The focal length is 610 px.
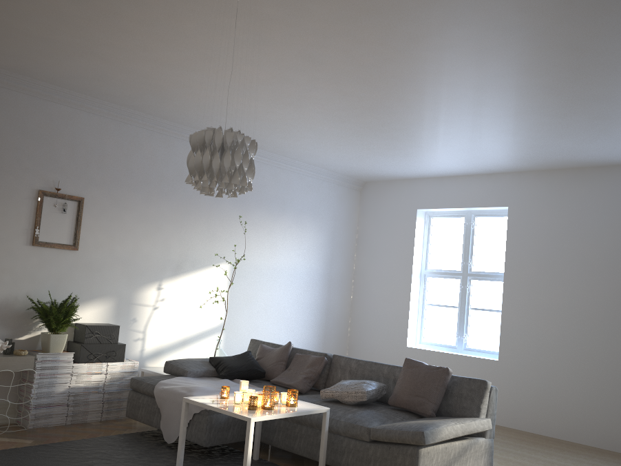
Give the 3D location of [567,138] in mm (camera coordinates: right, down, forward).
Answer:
(2238, -823, 5300)

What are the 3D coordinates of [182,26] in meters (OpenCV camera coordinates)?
(-0.77, -1.24, 3.70)

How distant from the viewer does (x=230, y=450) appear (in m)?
4.67

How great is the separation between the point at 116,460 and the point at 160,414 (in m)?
0.62

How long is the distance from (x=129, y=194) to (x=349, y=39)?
294cm

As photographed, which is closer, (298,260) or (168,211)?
(168,211)

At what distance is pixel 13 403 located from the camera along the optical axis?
4.66 m

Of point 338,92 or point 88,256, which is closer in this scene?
point 338,92

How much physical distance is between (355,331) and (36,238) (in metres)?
4.31

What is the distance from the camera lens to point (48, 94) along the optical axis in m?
5.15

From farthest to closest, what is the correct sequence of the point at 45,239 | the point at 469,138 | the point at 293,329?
the point at 293,329 → the point at 469,138 → the point at 45,239

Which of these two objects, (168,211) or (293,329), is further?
(293,329)

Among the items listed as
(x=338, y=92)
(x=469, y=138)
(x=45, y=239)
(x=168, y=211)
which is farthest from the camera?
(x=168, y=211)

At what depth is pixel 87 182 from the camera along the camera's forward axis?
5.44 m

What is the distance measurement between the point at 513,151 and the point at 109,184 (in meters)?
3.83

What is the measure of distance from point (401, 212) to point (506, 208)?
1.37 m

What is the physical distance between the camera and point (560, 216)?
642 cm

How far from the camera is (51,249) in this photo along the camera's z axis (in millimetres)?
5207

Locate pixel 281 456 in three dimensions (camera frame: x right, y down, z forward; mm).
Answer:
(-218, 1703, 4625)

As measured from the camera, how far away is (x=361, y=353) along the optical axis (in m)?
7.93

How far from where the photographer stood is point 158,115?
19.0 ft

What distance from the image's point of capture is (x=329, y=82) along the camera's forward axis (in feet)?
14.6

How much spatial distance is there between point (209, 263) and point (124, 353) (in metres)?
1.38
